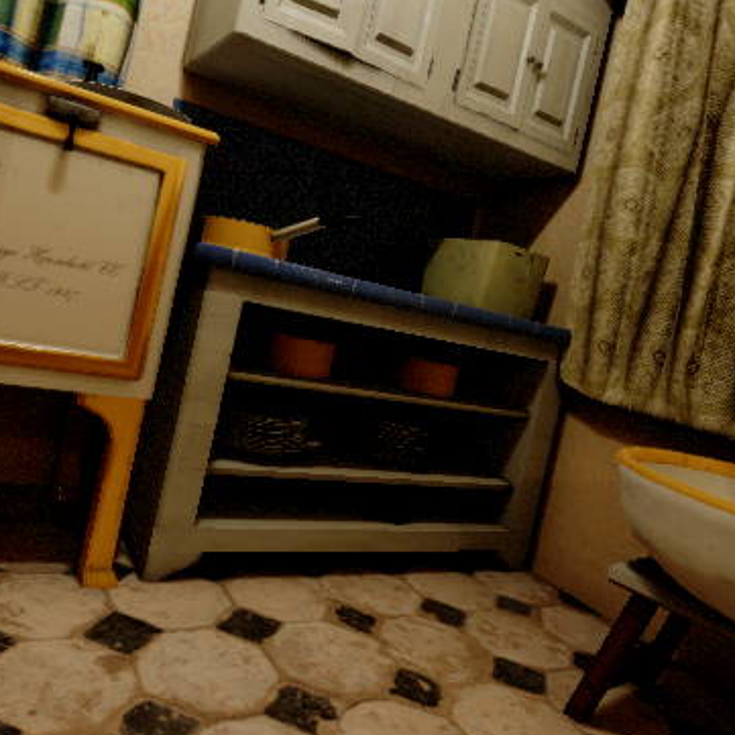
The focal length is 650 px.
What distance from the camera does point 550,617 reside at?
1.95m

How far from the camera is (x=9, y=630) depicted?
4.13ft

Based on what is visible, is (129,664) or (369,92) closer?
(129,664)

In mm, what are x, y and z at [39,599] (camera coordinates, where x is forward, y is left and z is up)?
(1384, 694, -481)

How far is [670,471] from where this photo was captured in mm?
1623

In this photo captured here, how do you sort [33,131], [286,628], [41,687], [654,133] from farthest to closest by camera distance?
[654,133], [286,628], [33,131], [41,687]

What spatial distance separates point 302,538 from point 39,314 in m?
0.89

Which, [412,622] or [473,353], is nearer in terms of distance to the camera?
[412,622]

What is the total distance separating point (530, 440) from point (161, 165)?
56.5 inches

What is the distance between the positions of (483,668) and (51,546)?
107cm

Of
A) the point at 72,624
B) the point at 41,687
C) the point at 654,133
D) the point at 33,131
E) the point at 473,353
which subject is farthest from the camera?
the point at 473,353

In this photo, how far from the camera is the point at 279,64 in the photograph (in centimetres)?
172

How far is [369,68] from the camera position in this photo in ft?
5.79

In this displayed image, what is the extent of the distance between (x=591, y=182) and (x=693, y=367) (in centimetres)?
74

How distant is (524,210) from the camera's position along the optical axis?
251 cm

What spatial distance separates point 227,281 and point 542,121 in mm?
1277

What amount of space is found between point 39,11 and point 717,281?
195cm

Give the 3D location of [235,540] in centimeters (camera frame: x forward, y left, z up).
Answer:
(167, 34, -43)

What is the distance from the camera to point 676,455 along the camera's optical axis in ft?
5.37

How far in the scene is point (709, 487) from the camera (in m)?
1.63

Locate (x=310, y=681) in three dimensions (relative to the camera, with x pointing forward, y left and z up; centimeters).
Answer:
(135, 12, -61)

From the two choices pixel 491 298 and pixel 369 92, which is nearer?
pixel 369 92

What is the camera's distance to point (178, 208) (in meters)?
1.41
